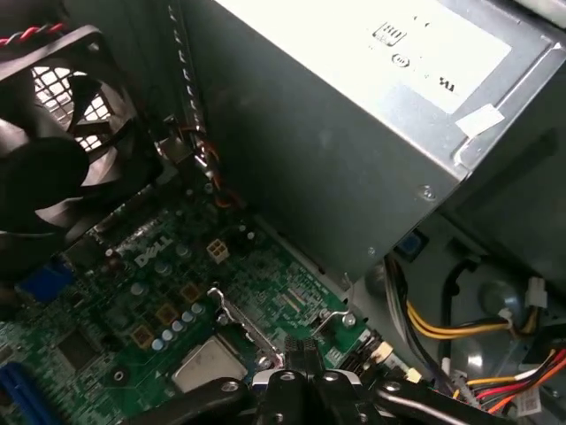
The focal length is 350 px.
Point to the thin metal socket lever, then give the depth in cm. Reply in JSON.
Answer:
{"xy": [236, 316], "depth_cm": 20.4}

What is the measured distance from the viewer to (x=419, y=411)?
92 mm

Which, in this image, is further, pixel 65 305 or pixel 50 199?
pixel 65 305

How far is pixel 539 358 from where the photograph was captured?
8.27 inches

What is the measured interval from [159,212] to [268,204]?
7.7 cm

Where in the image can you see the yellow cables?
[451,328]

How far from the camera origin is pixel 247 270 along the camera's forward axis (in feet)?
0.758

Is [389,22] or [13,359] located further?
[13,359]

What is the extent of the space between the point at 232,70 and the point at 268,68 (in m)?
0.027

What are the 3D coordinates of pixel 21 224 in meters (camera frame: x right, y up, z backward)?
(-0.118, -0.003, -0.156)

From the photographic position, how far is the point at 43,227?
167 millimetres

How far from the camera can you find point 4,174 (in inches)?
5.00

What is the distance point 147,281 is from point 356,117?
172 millimetres

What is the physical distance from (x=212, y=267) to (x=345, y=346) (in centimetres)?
9.8

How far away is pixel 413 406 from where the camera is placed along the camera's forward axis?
0.306 feet

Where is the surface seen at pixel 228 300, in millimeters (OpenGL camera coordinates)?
(-34, -52, -218)

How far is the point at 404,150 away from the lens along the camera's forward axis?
109mm

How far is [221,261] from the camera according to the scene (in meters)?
0.232
